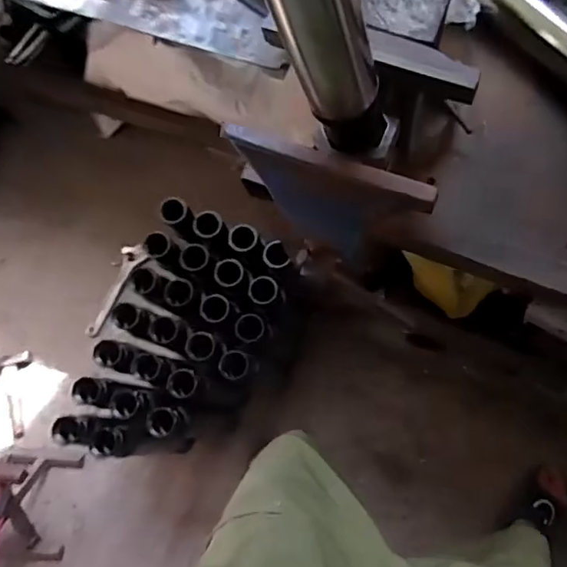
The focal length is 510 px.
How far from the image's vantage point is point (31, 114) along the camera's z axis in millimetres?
1674

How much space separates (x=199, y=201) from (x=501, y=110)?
100.7 centimetres

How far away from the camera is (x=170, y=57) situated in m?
1.275

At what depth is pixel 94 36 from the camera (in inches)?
53.97

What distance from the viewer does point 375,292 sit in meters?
1.312

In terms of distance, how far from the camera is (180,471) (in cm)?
131.8

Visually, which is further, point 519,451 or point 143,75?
point 143,75

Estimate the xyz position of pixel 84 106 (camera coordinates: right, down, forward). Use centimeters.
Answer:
(-52.7, -47.7, 164.5)

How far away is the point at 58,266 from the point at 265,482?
42.37 inches

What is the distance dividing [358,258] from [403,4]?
0.792 meters

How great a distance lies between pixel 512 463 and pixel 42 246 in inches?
54.47

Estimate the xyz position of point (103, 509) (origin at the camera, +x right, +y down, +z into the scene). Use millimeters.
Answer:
(-446, 591, 1365)

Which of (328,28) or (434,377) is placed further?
(434,377)

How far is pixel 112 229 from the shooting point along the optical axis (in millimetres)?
1573

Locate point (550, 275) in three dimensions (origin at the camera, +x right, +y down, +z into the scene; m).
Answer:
(0.321, -0.008, 0.567)

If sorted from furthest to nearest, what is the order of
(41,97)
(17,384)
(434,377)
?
(41,97)
(17,384)
(434,377)

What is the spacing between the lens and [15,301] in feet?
5.054

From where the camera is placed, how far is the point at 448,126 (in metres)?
0.628

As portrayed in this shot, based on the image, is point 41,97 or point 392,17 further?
point 41,97

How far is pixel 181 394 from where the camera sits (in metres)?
1.010

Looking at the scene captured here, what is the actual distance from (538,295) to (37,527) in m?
1.360

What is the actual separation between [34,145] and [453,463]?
144.8 cm

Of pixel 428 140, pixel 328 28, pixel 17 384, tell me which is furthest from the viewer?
pixel 17 384
